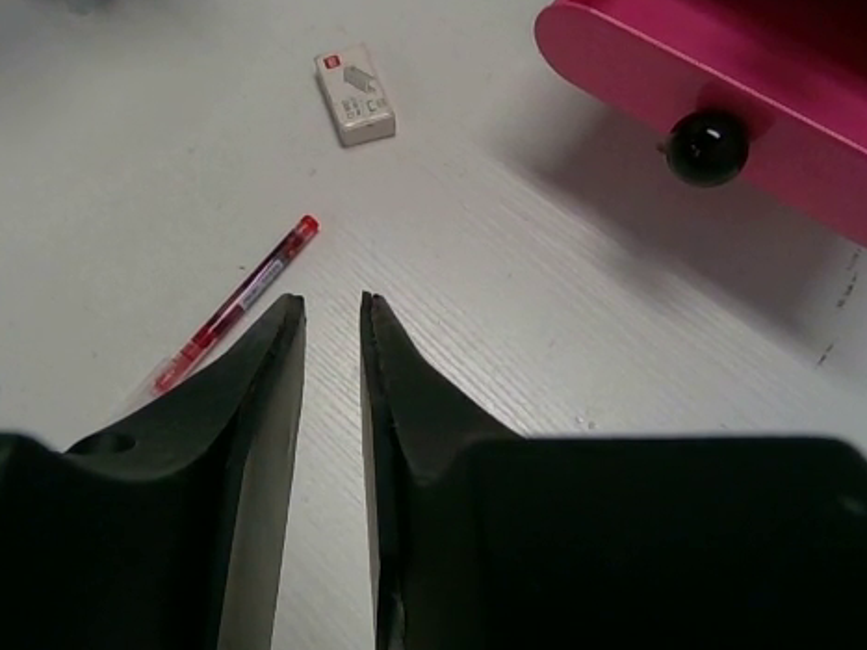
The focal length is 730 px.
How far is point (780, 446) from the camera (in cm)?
3.4
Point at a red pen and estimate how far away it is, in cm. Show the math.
Pixel: (232, 305)
Edge pixels: (155, 394), (316, 219)
Apparent span = √((316 - 155)² + (394 - 219)²) = 238 px
True span ≈ 11.5 cm
Distance from the camera = focal length × true span / apparent span = 730 × 11.5 / 238 = 35.3 cm
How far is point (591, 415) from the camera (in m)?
0.325
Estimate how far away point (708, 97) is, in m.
0.284
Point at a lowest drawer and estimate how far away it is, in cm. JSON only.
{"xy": [771, 17], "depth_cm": 33.0}
